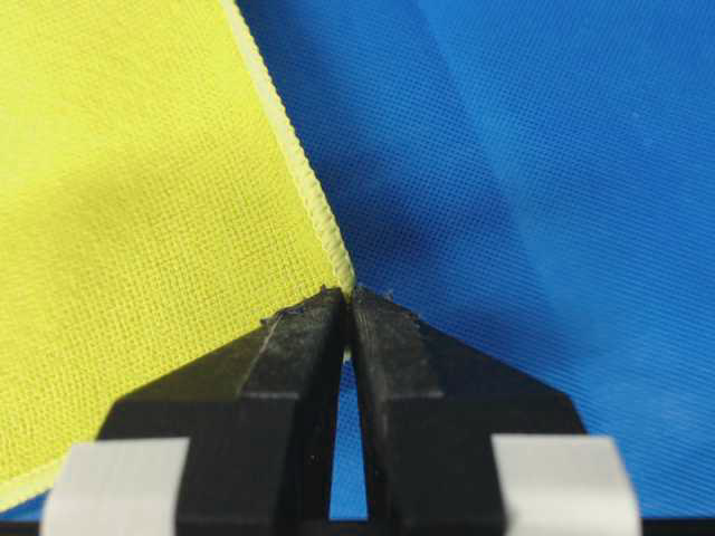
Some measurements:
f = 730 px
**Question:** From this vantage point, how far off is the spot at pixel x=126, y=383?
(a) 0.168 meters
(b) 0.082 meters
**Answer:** a

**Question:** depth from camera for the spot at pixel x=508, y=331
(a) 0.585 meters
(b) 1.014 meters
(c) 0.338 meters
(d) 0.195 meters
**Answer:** d

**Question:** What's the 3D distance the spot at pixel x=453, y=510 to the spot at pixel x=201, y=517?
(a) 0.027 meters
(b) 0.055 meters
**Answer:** a

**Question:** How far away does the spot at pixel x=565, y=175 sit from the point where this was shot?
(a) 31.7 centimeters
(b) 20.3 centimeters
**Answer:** b

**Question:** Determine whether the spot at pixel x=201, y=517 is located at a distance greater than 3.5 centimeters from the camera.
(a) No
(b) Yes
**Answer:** b

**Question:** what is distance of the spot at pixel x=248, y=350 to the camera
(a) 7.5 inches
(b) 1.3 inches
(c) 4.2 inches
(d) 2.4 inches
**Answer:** c

